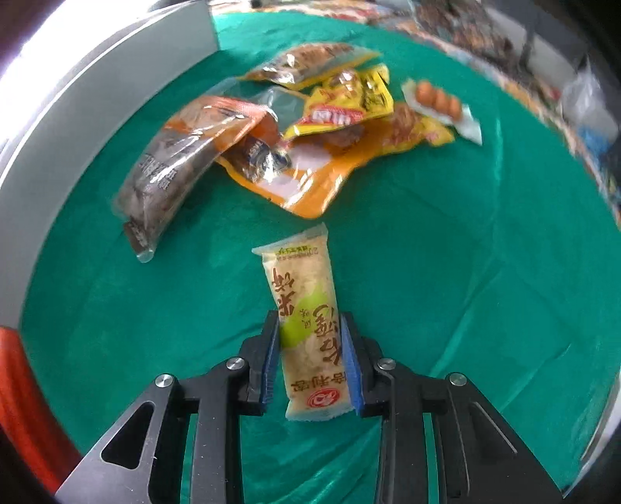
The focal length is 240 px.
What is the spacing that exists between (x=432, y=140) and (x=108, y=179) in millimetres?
296

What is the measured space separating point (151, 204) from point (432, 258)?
0.184 metres

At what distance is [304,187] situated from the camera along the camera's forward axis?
0.403ft

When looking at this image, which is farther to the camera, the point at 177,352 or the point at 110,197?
the point at 110,197

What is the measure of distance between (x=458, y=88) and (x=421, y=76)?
0.055 m

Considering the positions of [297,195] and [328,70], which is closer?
[297,195]

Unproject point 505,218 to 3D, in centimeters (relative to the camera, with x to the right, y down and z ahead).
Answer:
(16.6, -3.3, 14.7)

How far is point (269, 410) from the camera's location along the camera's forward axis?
11.3 cm

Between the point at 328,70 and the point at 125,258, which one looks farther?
the point at 328,70

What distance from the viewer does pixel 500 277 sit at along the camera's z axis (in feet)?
0.434

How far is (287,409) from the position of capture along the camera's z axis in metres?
0.110

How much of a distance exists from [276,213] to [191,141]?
8.2 cm

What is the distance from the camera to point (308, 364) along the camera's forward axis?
0.108 meters

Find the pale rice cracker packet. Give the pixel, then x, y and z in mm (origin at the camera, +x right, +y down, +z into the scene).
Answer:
[307,310], at (0, 25, 112)

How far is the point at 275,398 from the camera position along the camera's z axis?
115mm

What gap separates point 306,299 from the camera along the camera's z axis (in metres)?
0.113

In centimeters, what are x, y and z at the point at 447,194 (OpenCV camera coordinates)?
(10.4, -4.7, 15.2)

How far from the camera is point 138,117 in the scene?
0.635ft
